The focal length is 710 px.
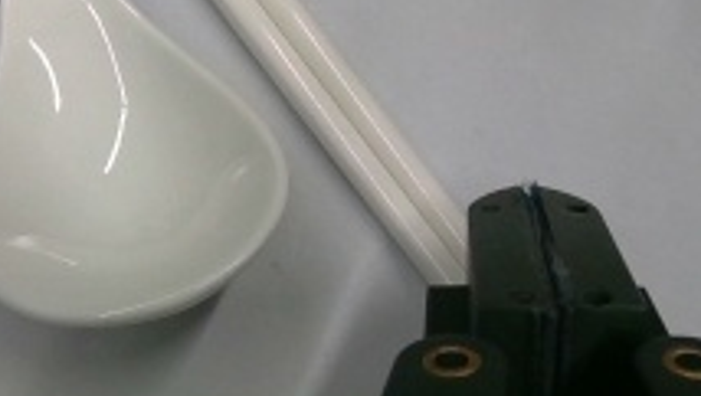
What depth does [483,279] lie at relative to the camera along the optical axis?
8.0 centimetres

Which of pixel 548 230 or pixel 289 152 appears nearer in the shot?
pixel 548 230

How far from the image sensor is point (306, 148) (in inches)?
5.15

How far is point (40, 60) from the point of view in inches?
5.40

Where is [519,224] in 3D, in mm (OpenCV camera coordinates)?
(22, 3, 92)

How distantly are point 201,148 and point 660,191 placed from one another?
0.085 m

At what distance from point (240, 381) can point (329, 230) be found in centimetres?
2.8

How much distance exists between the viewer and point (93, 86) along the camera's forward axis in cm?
13.5

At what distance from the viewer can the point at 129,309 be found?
0.100m

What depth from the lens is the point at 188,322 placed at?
11.5 cm

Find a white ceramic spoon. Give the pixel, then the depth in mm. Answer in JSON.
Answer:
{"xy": [106, 162], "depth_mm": 128}

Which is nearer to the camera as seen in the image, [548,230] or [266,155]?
[548,230]

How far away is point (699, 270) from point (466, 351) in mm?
73

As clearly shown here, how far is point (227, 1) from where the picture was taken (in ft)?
0.482

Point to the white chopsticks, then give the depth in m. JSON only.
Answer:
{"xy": [312, 83], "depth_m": 0.138}

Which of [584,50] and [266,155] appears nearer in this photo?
[266,155]

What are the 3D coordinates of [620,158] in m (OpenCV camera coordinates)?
(0.052, -0.008, 0.132)

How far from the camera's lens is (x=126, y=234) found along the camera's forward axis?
0.398 feet

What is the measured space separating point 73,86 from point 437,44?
2.66 inches
